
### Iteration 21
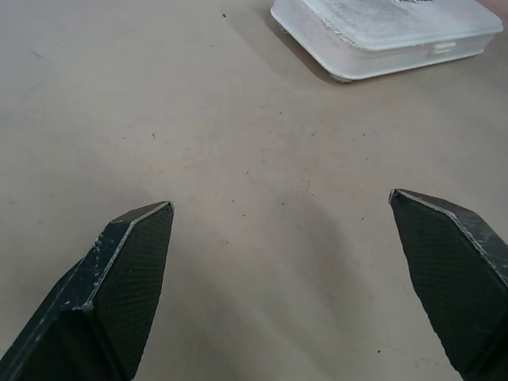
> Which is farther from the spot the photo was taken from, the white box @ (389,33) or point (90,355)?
The white box @ (389,33).
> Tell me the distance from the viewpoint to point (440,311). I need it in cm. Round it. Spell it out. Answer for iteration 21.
Seven centimetres.
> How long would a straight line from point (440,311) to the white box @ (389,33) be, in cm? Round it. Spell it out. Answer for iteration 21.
Eighteen centimetres.

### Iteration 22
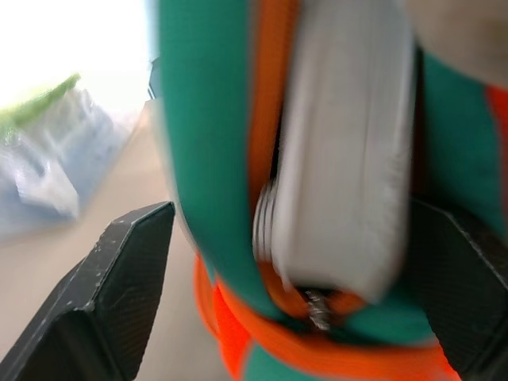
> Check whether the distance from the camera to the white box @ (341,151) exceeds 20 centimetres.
Nope.
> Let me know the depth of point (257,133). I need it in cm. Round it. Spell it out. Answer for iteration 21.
Fifteen centimetres.
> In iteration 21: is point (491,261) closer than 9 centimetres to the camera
Yep.

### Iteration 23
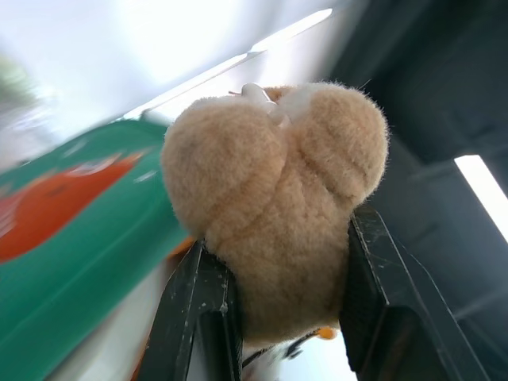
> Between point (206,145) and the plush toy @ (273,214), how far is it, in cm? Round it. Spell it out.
Two centimetres.
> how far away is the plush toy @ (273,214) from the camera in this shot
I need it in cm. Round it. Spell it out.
Seven centimetres.
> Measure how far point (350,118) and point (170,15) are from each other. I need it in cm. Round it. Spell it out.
Eighty-seven centimetres.
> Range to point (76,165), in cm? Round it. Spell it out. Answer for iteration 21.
Twelve centimetres.
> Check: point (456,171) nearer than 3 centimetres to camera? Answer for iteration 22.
Nope.
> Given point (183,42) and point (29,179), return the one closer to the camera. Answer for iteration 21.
Point (29,179).
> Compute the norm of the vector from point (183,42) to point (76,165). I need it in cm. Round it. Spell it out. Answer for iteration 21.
Ten centimetres.
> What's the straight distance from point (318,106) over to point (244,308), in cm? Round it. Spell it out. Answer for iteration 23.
Five centimetres.
